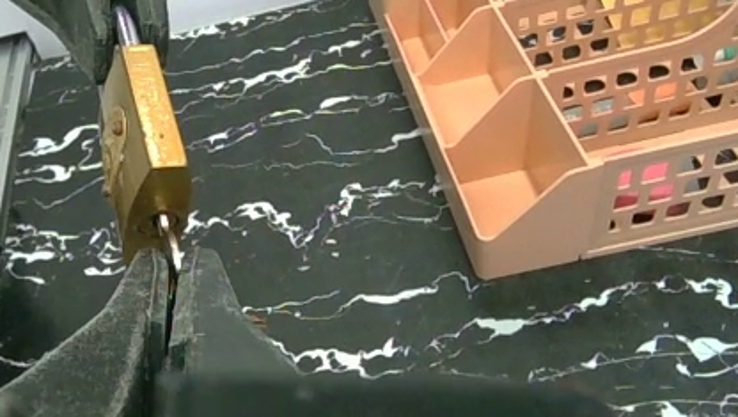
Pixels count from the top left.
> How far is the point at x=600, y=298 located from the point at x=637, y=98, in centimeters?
14.6 cm.
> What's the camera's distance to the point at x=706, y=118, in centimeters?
57.6 cm.
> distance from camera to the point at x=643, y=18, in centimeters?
60.2 cm.
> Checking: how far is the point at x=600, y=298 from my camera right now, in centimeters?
50.7 cm.
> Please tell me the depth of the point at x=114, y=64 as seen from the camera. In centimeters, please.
14.9 cm.
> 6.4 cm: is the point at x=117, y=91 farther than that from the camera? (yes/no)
Yes.
